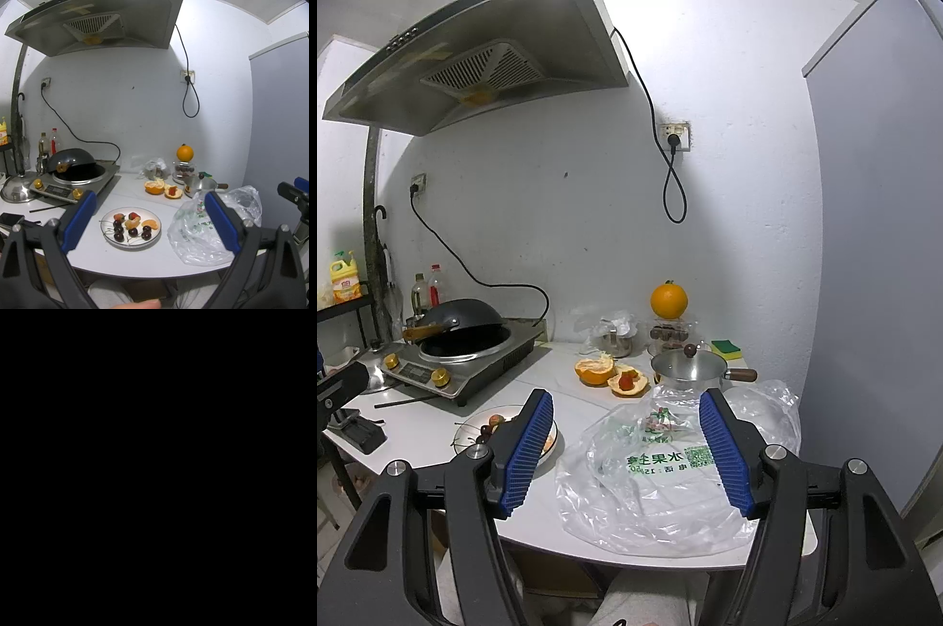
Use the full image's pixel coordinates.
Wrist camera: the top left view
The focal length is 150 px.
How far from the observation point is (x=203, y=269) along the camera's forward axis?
267mm

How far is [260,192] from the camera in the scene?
1.899 ft

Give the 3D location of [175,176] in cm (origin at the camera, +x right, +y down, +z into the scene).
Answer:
(12.1, 12.6, 81.3)

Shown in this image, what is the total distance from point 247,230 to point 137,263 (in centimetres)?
33.4

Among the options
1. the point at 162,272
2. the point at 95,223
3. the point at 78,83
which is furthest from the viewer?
the point at 78,83

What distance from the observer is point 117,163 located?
0.907 meters

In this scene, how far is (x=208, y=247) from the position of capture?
1.121 feet

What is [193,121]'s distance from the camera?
0.871 m

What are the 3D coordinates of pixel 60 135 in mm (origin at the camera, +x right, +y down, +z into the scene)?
(-643, -128, 844)

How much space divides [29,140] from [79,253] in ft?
3.390

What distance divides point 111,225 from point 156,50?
3.193 ft

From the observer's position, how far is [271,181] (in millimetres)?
506

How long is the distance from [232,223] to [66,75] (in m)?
1.112

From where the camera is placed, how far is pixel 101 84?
79.3 cm

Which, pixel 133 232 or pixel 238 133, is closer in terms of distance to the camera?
pixel 133 232

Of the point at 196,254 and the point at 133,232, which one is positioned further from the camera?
the point at 133,232

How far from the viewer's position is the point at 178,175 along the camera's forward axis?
2.640 feet
